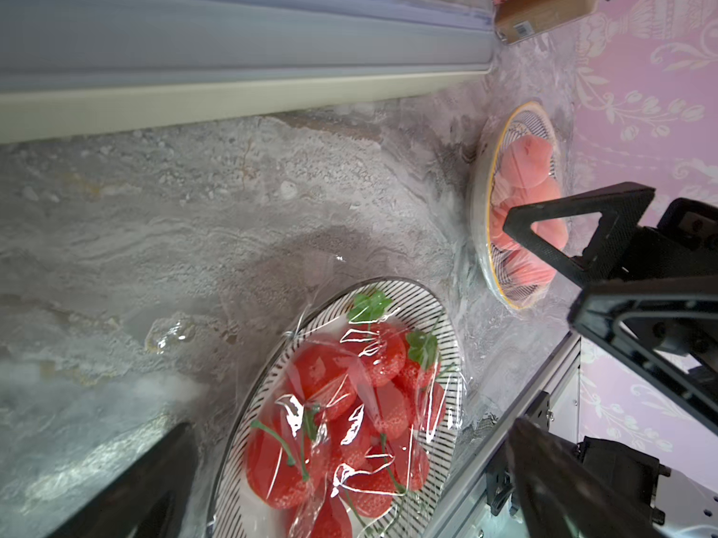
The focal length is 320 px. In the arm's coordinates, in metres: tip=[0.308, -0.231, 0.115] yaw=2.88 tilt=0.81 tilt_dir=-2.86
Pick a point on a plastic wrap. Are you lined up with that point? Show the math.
Plastic wrap: at (340, 451)
Spot straight below the gripper: (225, 342)
Offset right in the picture ≈ 0.047 m
Offset up in the picture ≈ -0.060 m
Picture right, in the arm's axes = (cos(yaw), sin(yaw)) = (cos(2.88), sin(2.88)) = (-0.966, 0.259)
Picture up, in the arm's axes = (-sin(yaw), cos(yaw)) = (-0.259, -0.966)
Move = offset right × picture right + offset up × picture up = 0.047 × (-0.966, 0.259) + (-0.060) × (-0.259, -0.966) = (-0.030, 0.070) m
New position = tip + move = (0.308, -0.231) + (-0.030, 0.070) = (0.278, -0.161) m
Length of the move = √((-0.030)² + 0.070²) = 0.076 m
Lined up (within 0.02 m)? 0.076 ≥ 0.02, so no
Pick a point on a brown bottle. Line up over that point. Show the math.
Brown bottle: at (560, 1)
Spot straight below the gripper: (225, 342)
Offset right in the picture ≈ 0.287 m
Offset up in the picture ≈ 0.252 m
Picture right, in the arm's axes = (cos(yaw), sin(yaw)) = (cos(2.88), sin(2.88)) = (-0.966, 0.259)
Picture up, in the arm's axes = (-sin(yaw), cos(yaw)) = (-0.259, -0.966)
Move = offset right × picture right + offset up × picture up = 0.287 × (-0.966, 0.259) + 0.252 × (-0.259, -0.966) = (-0.343, -0.169) m
New position = tip + move = (0.308, -0.231) + (-0.343, -0.169) = (-0.035, -0.400) m
Length of the move = √((-0.343)² + (-0.169)²) = 0.382 m
Lined up before the move (within 0.02 m)? 0.382 ≥ 0.02, so no
